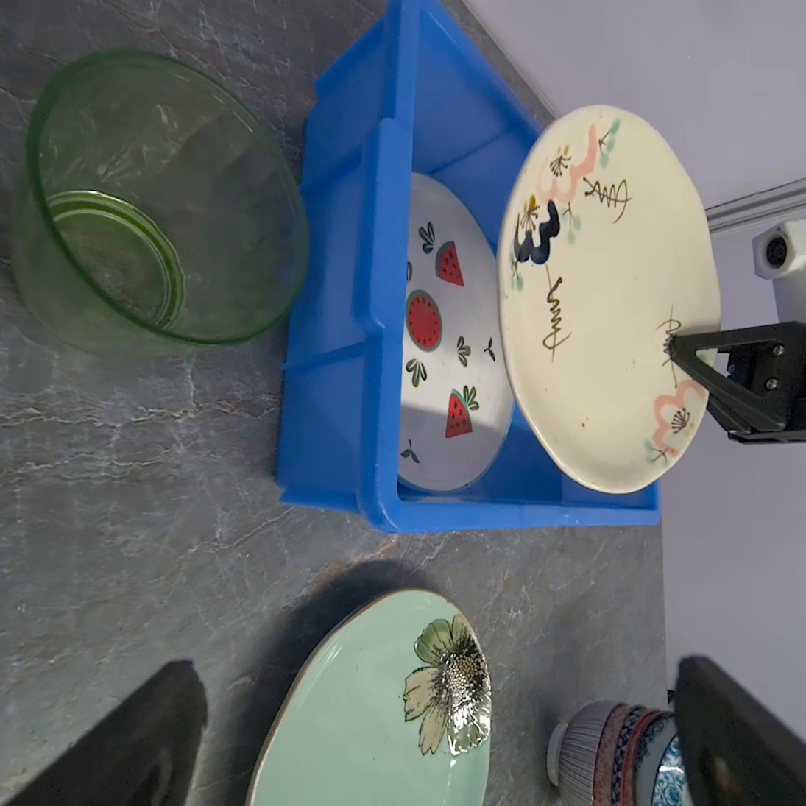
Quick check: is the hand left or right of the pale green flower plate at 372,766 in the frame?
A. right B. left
A
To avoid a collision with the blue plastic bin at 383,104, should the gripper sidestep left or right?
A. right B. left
A
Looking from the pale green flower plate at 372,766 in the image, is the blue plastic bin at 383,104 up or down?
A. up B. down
A
